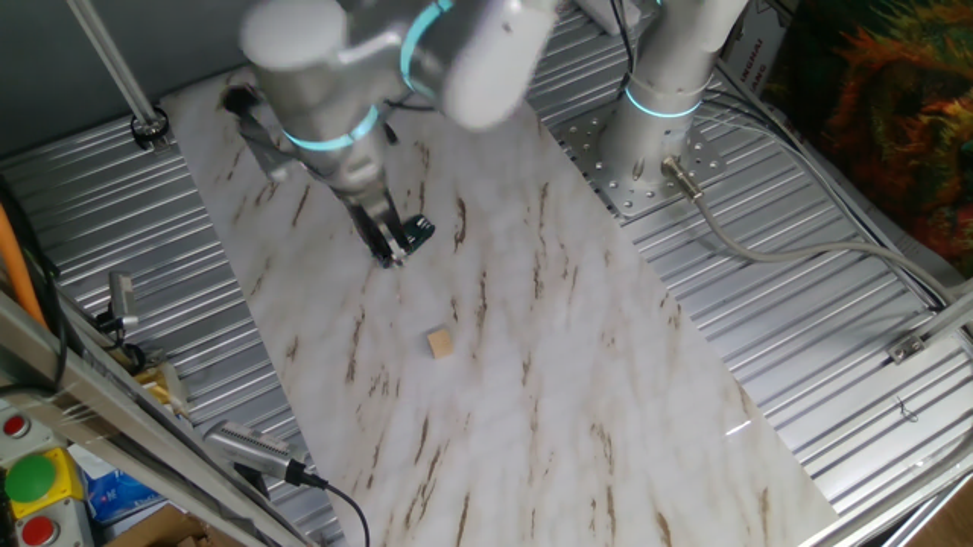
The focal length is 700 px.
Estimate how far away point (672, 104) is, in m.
1.069
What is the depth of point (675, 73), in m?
1.016
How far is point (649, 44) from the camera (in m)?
1.011
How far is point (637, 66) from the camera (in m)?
1.052
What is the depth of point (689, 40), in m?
0.961
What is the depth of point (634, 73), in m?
1.068
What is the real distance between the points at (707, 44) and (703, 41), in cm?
1.3
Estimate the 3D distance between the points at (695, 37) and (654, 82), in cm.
10.5
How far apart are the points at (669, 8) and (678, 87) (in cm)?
13.4
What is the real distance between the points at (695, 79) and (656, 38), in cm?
9.0
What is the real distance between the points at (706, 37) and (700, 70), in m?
0.074
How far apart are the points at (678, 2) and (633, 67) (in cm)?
15.9
